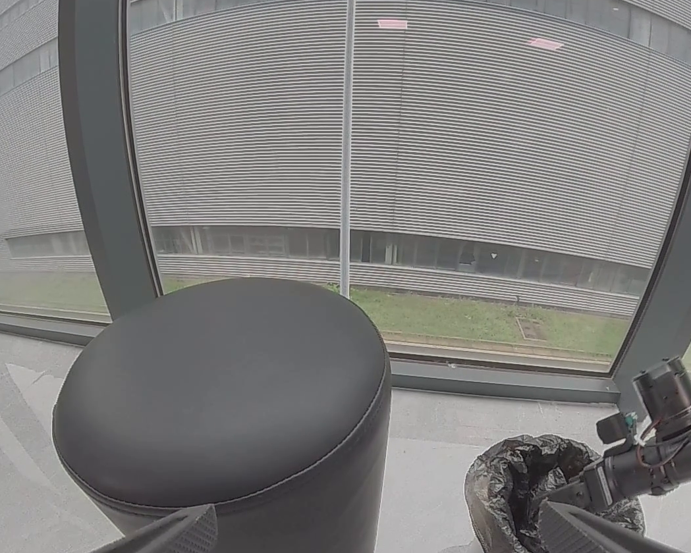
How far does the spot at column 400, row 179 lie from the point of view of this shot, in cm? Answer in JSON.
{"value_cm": 68.8}
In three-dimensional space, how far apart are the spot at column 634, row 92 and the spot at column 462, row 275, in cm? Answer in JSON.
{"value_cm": 53.4}
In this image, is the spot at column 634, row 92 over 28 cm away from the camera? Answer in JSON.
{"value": true}
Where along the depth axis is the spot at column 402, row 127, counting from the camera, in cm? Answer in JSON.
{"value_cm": 64.8}
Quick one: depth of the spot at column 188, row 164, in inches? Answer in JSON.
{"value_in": 29.3}
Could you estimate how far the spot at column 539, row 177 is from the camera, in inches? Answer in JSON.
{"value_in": 24.5}
